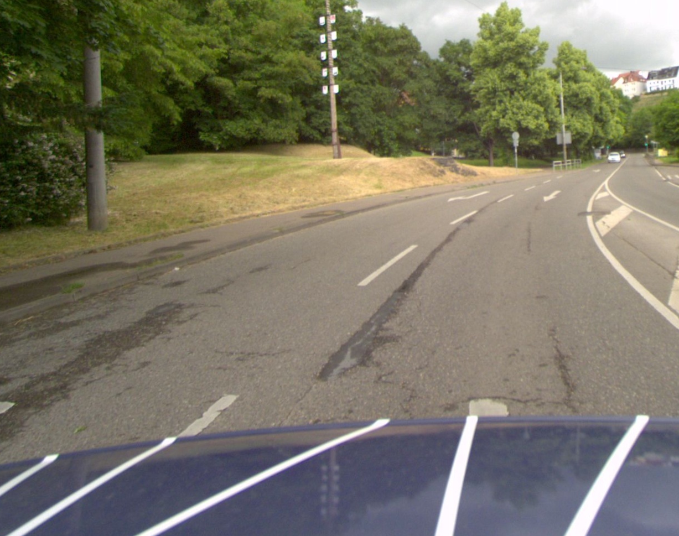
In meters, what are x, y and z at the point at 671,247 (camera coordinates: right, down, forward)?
(5.72, -0.20, 7.76)

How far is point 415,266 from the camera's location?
8066mm

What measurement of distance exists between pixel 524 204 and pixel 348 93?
34.2m

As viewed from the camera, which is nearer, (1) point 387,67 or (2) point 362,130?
(2) point 362,130

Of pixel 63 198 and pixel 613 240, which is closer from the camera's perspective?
pixel 613 240

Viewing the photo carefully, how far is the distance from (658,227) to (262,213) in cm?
1054

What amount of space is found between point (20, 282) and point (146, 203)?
7.83 meters

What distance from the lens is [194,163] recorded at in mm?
30133

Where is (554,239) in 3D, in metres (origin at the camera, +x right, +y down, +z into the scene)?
(4.22, -0.46, 9.36)

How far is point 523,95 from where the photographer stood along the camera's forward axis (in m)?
39.9

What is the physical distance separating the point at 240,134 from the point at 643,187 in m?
28.4

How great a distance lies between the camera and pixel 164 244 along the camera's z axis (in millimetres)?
11568

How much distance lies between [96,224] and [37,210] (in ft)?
5.49

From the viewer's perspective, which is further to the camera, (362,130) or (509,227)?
(362,130)

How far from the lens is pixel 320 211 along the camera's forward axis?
55.1 ft

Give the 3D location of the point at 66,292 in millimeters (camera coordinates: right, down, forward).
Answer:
(-3414, 217, 8043)

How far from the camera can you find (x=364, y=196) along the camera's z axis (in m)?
20.3

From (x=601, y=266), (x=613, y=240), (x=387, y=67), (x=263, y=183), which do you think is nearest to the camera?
(x=601, y=266)

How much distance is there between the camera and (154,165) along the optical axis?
26362mm

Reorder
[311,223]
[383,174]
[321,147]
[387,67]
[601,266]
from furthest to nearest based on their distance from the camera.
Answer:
1. [387,67]
2. [321,147]
3. [383,174]
4. [311,223]
5. [601,266]

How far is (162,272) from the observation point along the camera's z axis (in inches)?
339

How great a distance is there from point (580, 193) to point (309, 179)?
11.8 metres

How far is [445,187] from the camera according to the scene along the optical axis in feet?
82.2
